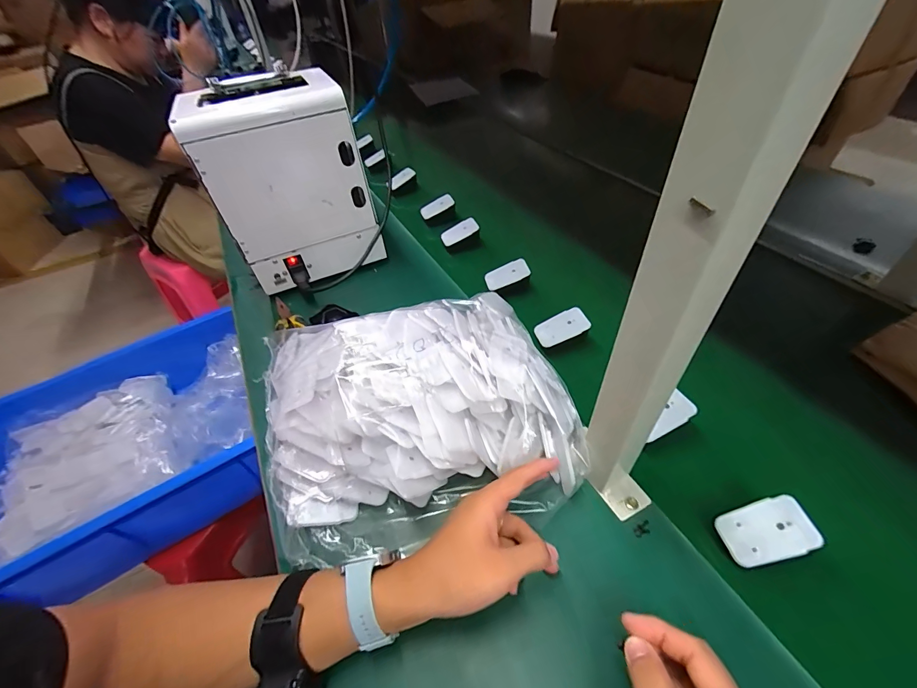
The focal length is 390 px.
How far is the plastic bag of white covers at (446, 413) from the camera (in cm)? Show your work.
Endpoints: (268, 487), (583, 423)
Physical size ≈ 34.7 cm
Size in the image = √((583 - 268)² + (487 - 423)²) = 321 px
Depth = focal length × physical size / size in the image = 390 × 34.7 / 321 = 42.2 cm
